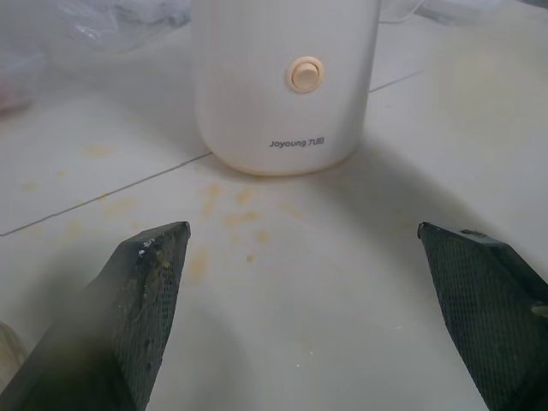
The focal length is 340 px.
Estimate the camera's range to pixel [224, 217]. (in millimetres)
199 millimetres
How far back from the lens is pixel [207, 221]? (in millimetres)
196 millimetres
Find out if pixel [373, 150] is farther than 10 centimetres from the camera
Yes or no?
yes
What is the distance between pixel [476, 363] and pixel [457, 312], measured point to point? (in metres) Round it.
0.01 metres
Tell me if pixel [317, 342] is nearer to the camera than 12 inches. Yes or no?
yes
